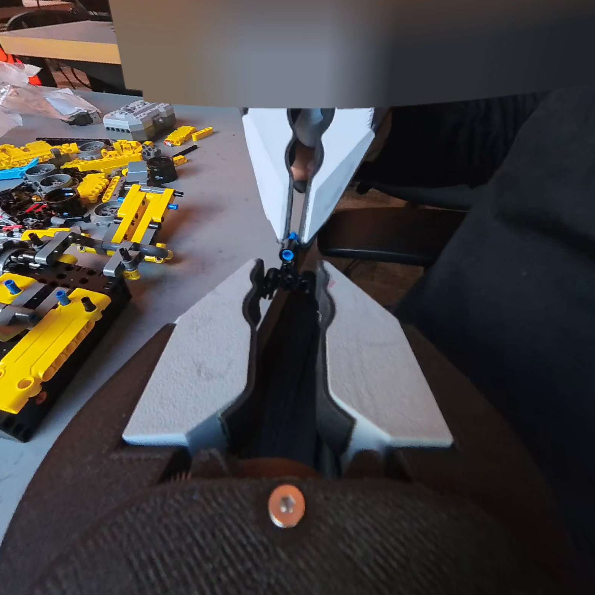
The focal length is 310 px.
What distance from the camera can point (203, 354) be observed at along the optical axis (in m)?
0.083

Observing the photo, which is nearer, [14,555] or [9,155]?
[14,555]

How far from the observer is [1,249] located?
204 mm

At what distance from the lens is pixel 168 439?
0.063 meters

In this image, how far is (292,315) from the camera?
0.785ft

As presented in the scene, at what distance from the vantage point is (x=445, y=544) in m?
0.047

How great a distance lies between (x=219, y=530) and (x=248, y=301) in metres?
0.065

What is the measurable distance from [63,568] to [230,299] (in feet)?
0.237

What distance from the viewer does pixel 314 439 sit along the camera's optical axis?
18.8 cm

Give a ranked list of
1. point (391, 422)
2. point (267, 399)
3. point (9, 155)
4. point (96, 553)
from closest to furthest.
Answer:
1. point (96, 553)
2. point (391, 422)
3. point (267, 399)
4. point (9, 155)

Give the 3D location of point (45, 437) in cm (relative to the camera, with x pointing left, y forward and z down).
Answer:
(13.4, 16.0, 7.4)

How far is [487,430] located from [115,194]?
0.368 meters

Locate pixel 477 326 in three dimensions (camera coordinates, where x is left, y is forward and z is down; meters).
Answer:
(-0.092, 0.160, 0.014)

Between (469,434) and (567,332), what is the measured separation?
0.331ft

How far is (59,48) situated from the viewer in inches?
22.43

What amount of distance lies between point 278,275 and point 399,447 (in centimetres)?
8.3

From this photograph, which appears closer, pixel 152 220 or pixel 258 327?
pixel 258 327

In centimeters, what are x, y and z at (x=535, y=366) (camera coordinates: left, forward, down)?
(-10.0, 13.3, 2.9)

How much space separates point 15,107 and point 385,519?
0.657 metres

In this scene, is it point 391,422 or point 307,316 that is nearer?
point 391,422

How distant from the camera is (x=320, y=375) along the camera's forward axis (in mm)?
79

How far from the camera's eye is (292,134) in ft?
0.456

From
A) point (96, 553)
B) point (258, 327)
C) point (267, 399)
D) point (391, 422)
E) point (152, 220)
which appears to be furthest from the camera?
point (152, 220)
